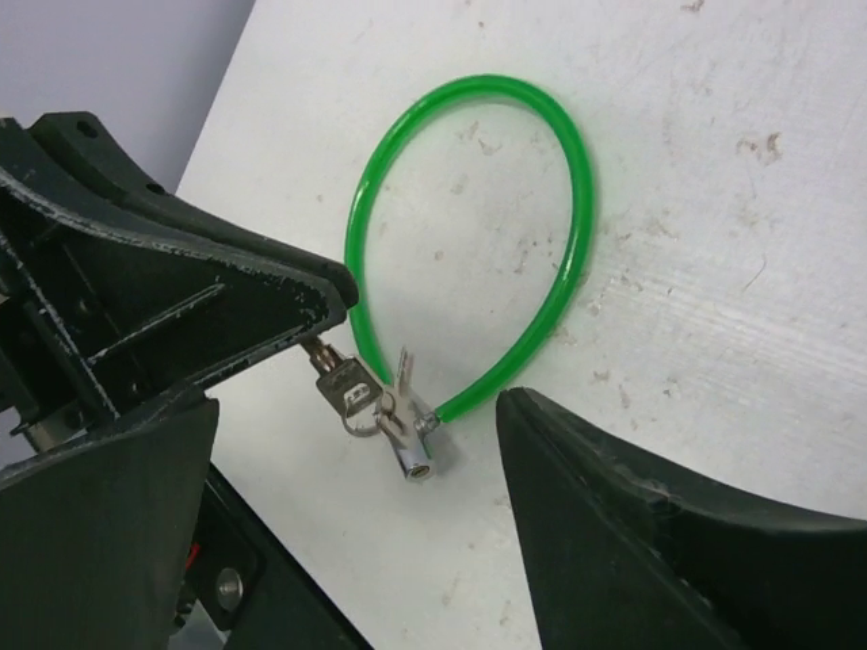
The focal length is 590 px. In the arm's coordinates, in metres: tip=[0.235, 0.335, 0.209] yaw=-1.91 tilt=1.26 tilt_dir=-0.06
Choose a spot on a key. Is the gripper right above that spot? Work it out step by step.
Key: pixel (333, 378)
Spot straight below the gripper: (616, 445)
Gap right in the picture ≈ -0.025 m
Gap up in the picture ≈ 0.010 m
Picture right, in the arm's axes = (cos(yaw), sin(yaw)) = (cos(-1.91), sin(-1.91)) = (-0.333, -0.943)
Picture up, in the arm's axes = (-sin(yaw), cos(yaw)) = (0.943, -0.333)
Move = gap right × picture right + gap up × picture up = -0.025 × (-0.333, -0.943) + 0.010 × (0.943, -0.333) = (0.018, 0.020) m
New position = tip + move = (0.235, 0.335) + (0.018, 0.020) = (0.253, 0.355) m
Distance to move = √(0.018² + 0.020²) = 0.027 m
Lined up (within 0.02 m)? 0.027 ≥ 0.02, so no
